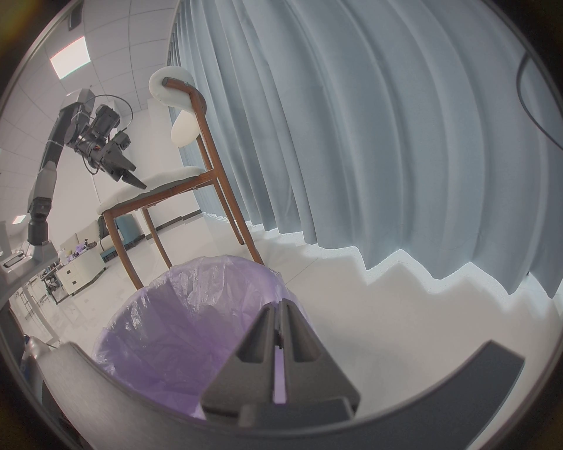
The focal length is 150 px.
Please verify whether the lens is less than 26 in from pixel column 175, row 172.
Yes

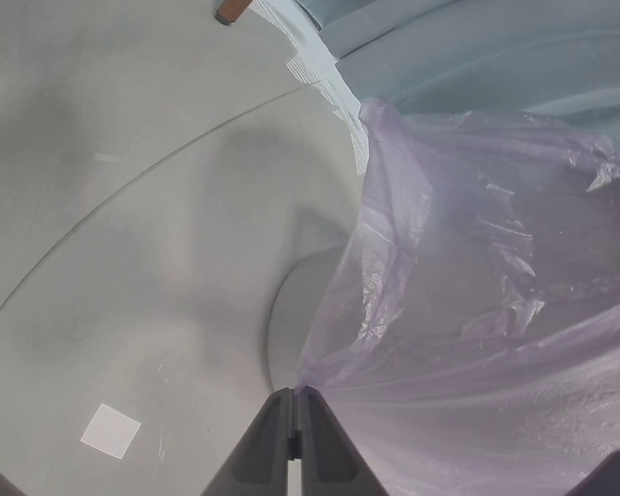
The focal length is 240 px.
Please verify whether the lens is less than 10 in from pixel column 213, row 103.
Yes

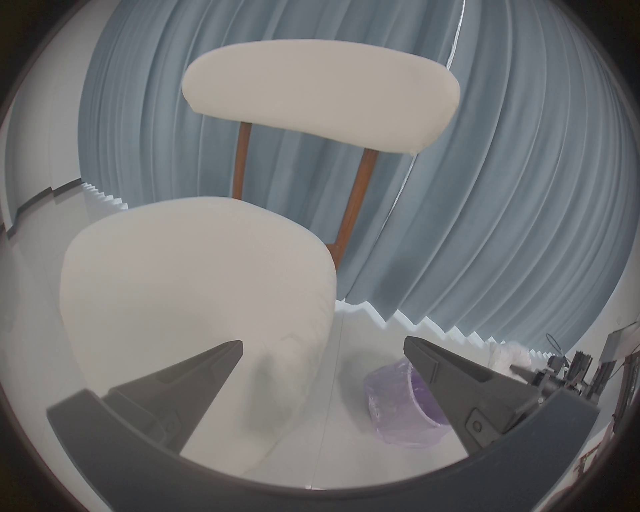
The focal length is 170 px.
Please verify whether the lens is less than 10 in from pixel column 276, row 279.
Yes

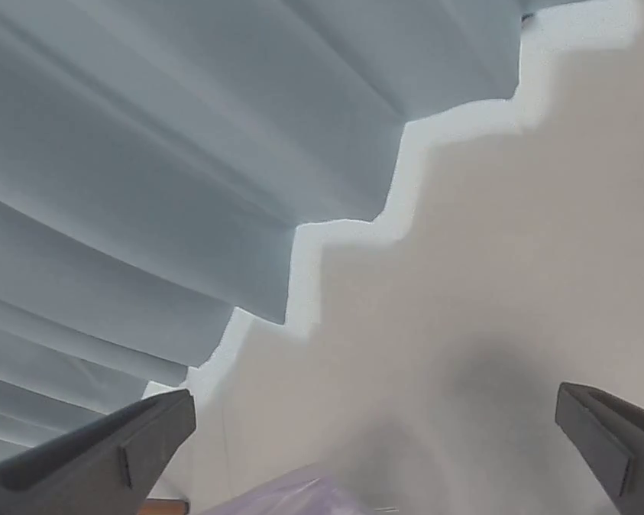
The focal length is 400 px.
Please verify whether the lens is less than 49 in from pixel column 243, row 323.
Yes

